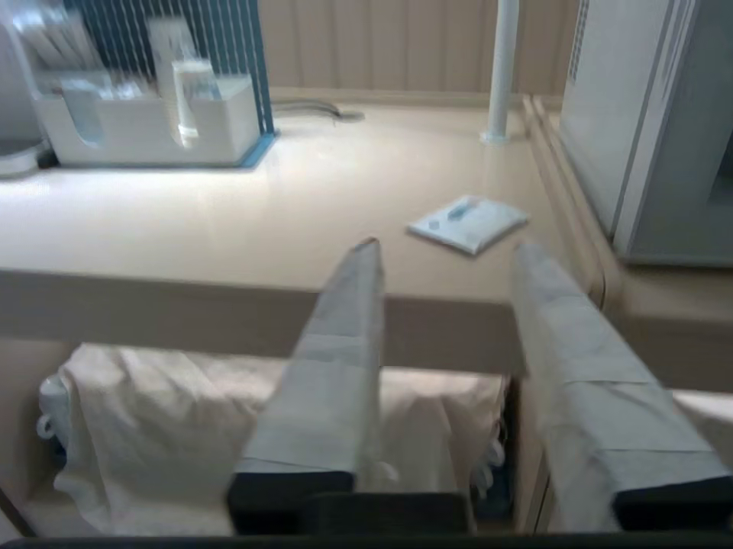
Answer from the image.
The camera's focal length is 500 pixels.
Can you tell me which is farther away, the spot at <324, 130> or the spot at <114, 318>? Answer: the spot at <324, 130>
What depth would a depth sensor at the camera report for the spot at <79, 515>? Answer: 85.5 cm
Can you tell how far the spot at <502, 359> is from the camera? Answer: 49.7 cm
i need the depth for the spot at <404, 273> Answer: 50.2 cm
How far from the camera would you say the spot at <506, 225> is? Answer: 56.7 cm
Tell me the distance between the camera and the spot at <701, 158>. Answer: 42.3 cm
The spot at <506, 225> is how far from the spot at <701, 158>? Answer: 20.5 cm
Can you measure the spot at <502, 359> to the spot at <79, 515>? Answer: 78.2 cm
